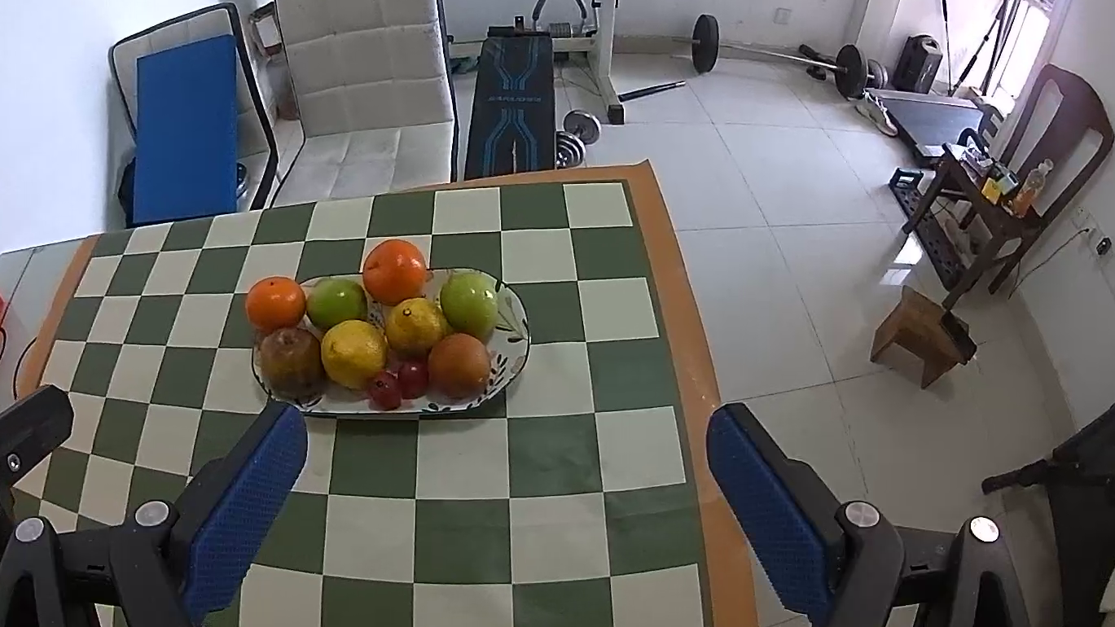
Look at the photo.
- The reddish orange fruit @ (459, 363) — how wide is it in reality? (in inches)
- 2.1 in
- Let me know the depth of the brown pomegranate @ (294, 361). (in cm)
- 41.4 cm
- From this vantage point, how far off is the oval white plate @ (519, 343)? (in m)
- 0.461 m
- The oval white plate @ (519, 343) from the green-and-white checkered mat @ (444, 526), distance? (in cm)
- 18.0 cm
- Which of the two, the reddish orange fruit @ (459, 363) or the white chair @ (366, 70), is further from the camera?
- the white chair
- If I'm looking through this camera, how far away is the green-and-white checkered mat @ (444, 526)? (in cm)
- 37.8 cm
